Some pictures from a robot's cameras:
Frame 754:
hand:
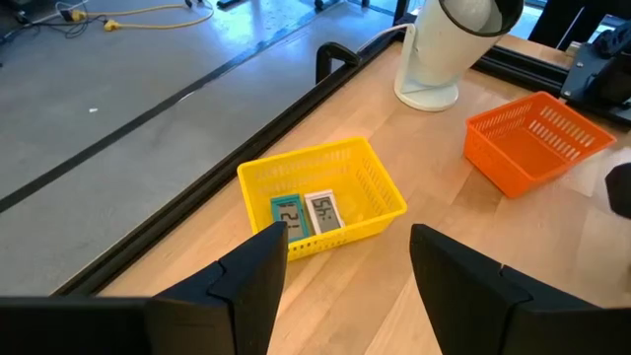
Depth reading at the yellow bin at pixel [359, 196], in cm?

39 cm

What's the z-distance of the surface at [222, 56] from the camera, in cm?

208 cm

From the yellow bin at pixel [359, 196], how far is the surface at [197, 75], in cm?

187 cm

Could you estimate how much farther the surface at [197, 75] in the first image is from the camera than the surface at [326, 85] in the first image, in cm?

143 cm

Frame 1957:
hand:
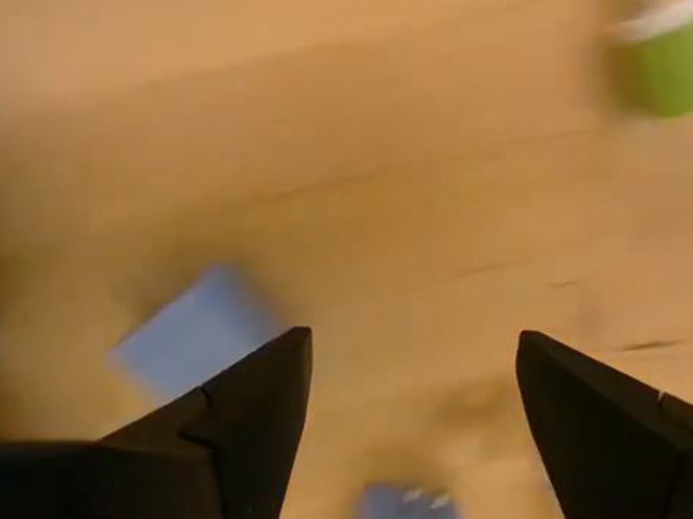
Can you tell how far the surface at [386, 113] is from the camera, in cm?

17 cm

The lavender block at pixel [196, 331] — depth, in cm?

17 cm

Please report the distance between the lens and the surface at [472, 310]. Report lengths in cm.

20 cm

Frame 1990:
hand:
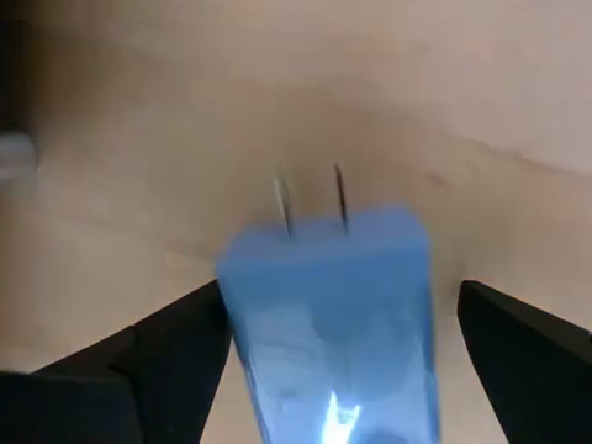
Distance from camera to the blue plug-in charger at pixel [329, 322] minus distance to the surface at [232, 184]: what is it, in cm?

-2 cm

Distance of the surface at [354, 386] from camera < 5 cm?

no

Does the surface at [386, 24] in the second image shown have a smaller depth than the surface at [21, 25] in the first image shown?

yes

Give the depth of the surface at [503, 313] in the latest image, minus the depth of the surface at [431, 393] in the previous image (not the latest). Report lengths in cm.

-13 cm

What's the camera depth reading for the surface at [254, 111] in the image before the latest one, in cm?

17 cm

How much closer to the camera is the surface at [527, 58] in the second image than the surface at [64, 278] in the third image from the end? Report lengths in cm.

98 cm

